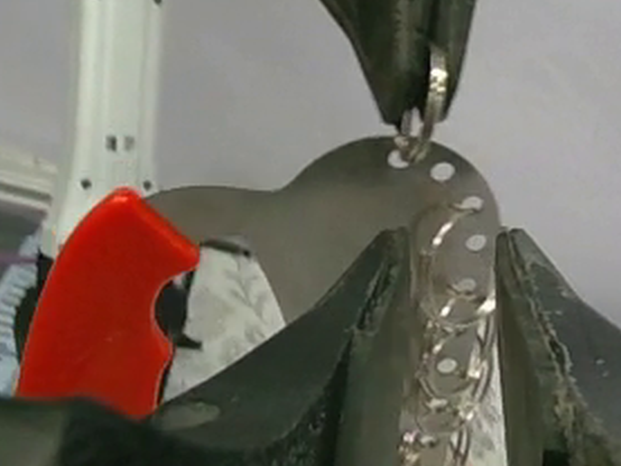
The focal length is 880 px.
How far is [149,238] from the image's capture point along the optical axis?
16.3cm

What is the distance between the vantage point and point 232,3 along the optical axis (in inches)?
30.66

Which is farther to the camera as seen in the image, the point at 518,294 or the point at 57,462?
the point at 518,294

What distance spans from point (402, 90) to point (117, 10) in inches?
15.53

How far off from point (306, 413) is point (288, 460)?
1.29 inches

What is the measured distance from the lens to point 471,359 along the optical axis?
156mm

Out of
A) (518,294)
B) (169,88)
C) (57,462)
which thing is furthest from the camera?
(169,88)

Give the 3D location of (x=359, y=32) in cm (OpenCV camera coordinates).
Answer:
(1.0, -3.9, 17.0)

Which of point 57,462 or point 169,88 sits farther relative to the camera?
point 169,88

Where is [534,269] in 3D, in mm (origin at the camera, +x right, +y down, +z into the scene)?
(31, 5, 120)

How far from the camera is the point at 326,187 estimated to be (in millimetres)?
160

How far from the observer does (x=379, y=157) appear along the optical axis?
15.8 centimetres

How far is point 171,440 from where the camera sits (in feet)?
0.131

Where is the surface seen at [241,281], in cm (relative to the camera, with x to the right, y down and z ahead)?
(-5.9, 4.1, 80.6)

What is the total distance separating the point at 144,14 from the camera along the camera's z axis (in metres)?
0.518

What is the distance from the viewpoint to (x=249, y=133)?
84.8cm

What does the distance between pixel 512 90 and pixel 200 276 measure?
0.330m

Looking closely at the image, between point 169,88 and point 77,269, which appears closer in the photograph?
point 77,269

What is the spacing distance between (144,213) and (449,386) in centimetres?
6.2

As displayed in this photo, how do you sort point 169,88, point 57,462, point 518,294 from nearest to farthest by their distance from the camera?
point 57,462
point 518,294
point 169,88

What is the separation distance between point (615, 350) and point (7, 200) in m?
0.792

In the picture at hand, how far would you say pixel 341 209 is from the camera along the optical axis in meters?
0.160

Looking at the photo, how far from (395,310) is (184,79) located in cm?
73.2
